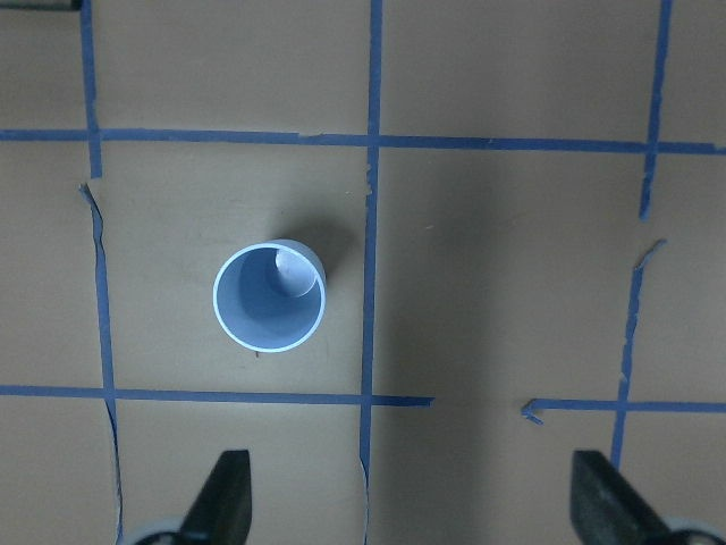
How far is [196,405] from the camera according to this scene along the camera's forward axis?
1.627 ft

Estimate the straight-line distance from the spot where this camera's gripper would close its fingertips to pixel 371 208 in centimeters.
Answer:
32.3

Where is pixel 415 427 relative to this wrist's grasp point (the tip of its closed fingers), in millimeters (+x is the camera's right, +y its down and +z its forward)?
(35, 88, 339)

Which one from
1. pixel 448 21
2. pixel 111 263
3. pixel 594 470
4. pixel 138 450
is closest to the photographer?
pixel 594 470

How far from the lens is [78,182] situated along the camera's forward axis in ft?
1.497

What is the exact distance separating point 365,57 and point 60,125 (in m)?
0.266

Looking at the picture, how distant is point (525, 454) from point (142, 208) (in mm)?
420

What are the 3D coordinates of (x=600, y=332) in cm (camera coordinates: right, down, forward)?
(21.5, 5.3, 48.1)

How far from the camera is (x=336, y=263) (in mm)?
471

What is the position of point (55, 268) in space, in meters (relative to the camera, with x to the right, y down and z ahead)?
(-0.278, -0.005, 0.470)

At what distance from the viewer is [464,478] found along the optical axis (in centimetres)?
50.9

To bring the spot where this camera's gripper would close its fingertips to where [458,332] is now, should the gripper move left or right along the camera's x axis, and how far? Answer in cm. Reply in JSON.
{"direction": "right", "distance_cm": 7.3}

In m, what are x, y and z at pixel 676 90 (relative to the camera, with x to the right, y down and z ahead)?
(0.262, -0.155, 0.443)

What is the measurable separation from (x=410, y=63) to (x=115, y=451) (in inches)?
17.65

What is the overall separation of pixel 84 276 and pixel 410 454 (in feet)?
1.123

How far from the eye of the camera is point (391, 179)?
45.7 cm

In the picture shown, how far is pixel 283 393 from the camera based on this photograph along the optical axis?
49.4cm

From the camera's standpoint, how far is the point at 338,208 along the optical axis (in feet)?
1.514

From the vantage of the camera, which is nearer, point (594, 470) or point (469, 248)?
point (594, 470)

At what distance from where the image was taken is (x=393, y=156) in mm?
453

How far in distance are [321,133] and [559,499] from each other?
413 mm

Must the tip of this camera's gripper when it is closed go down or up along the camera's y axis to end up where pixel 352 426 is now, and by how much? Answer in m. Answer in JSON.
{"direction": "down", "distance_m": 0.087}

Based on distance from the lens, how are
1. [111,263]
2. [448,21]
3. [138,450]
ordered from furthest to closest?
[138,450] > [111,263] > [448,21]

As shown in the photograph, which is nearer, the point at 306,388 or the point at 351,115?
the point at 351,115

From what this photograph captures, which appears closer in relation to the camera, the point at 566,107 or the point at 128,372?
the point at 566,107

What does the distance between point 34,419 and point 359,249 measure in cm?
34.8

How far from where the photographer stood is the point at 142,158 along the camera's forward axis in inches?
17.83
